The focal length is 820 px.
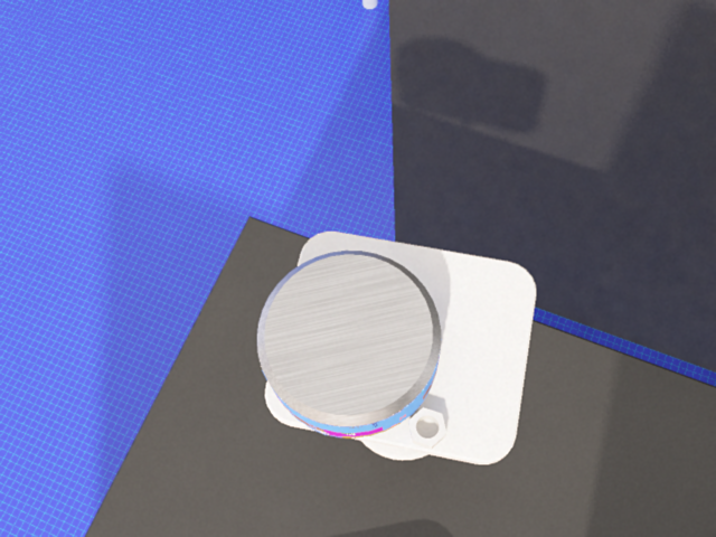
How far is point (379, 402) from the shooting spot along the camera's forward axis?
36.1 cm

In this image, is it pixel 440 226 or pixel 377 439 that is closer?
pixel 377 439

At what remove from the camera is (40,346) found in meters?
1.33

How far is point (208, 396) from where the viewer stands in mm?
547

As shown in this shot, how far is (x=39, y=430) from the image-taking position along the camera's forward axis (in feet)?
4.19

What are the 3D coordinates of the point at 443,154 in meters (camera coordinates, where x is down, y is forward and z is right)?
(-0.139, 1.002, 0.104)

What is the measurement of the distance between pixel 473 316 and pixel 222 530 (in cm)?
22.5

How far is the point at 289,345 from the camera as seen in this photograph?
0.37 metres

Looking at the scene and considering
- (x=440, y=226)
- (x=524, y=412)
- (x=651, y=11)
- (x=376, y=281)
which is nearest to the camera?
(x=376, y=281)

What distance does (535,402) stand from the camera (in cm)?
53.4

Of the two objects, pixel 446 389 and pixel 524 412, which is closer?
pixel 446 389

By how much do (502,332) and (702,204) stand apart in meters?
0.56

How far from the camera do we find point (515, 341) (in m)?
0.41

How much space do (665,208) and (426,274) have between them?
0.58 meters

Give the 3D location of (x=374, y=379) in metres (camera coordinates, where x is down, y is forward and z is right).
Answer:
(0.050, 0.365, 0.007)

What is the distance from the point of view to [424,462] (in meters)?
0.52

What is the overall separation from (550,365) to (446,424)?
175 mm

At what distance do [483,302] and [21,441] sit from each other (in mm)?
1067

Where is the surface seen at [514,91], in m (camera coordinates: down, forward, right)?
(-0.180, 0.834, 0.158)

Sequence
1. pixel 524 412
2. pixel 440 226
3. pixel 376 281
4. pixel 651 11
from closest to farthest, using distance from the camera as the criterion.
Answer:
1. pixel 376 281
2. pixel 524 412
3. pixel 651 11
4. pixel 440 226

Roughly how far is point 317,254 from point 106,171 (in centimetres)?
111.6

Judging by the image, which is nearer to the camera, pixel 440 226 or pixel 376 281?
pixel 376 281

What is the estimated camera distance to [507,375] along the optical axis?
0.40 metres
